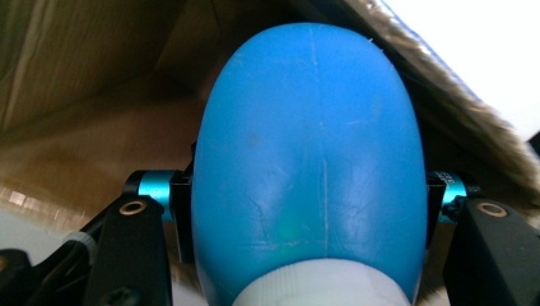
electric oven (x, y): not visible
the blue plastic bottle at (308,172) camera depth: 6.3 centimetres
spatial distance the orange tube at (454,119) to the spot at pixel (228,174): no orange tube in view
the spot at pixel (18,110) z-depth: 9.4 centimetres
